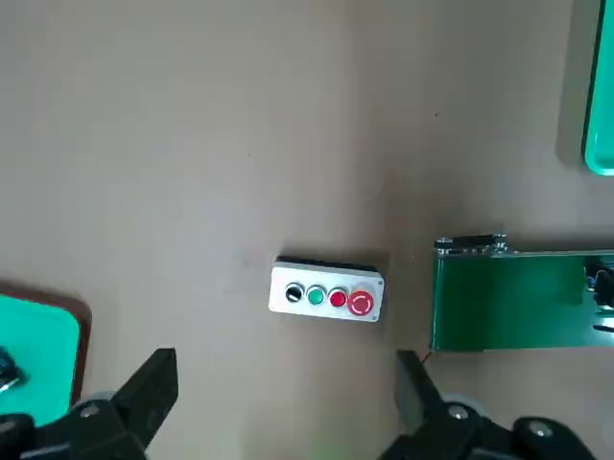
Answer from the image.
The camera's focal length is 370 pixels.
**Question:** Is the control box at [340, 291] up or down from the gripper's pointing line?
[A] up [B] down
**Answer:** B

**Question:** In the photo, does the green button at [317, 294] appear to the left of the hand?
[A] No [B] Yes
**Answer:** A

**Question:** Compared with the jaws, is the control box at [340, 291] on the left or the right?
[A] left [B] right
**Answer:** B

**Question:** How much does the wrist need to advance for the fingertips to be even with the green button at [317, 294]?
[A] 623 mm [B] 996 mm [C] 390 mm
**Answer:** C

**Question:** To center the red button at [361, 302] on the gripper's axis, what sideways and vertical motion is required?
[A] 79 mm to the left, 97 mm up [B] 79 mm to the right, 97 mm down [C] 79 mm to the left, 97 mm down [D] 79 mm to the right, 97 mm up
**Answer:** B

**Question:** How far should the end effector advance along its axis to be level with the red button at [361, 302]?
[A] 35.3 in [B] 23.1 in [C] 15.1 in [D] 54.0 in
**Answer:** C

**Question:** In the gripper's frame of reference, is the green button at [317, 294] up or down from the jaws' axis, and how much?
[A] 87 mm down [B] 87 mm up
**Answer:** A

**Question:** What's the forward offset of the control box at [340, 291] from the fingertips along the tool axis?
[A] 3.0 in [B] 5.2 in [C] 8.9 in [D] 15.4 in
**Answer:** D

